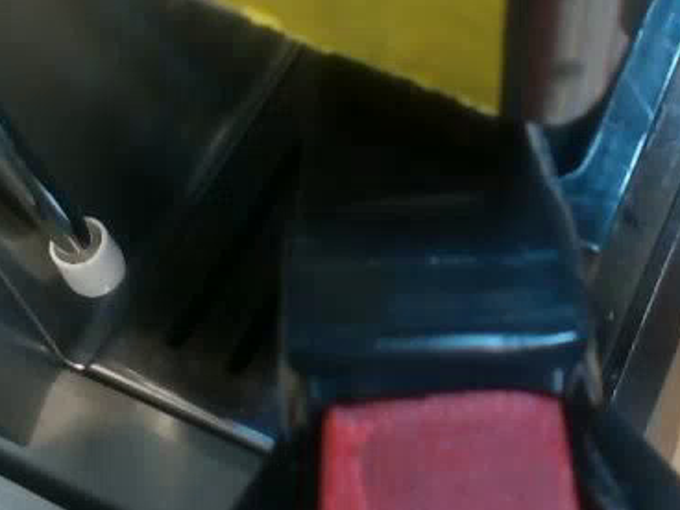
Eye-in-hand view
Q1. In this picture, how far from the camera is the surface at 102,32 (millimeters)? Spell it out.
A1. Two hundred twenty-nine millimetres.

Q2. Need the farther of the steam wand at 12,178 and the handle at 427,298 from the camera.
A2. The steam wand.

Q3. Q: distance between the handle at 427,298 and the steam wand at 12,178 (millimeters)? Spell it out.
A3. One hundred forty millimetres.

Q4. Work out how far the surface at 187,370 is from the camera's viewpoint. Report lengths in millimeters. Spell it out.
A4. Two hundred sixty-one millimetres.

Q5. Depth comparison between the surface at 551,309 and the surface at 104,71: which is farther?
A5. The surface at 104,71.

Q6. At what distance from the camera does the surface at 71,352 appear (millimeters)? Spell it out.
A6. Two hundred sixty-one millimetres.

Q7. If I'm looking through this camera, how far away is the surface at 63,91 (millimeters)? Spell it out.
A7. Two hundred twenty-three millimetres.

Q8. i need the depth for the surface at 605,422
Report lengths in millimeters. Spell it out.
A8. One hundred eight millimetres.

